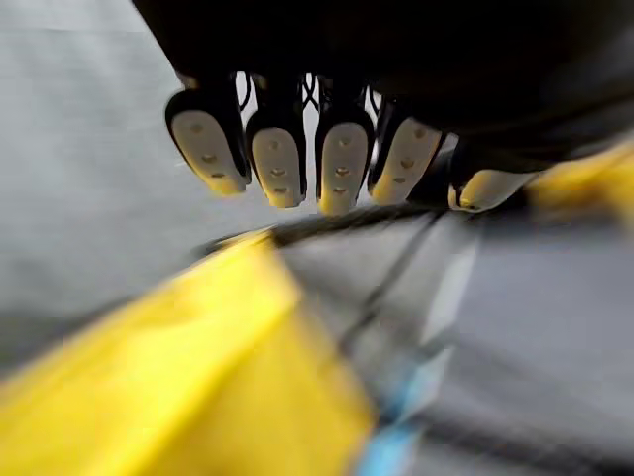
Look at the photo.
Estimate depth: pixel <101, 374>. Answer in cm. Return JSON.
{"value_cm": 16.2}
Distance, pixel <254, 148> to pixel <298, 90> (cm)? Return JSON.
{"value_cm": 2.1}
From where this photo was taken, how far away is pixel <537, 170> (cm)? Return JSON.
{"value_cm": 7.4}
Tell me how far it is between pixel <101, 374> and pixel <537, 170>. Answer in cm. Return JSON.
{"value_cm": 21.6}
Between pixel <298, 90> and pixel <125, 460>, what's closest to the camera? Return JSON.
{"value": "pixel <298, 90>"}
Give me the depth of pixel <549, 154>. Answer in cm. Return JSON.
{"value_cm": 6.4}
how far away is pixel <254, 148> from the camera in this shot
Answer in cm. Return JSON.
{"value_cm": 8.4}
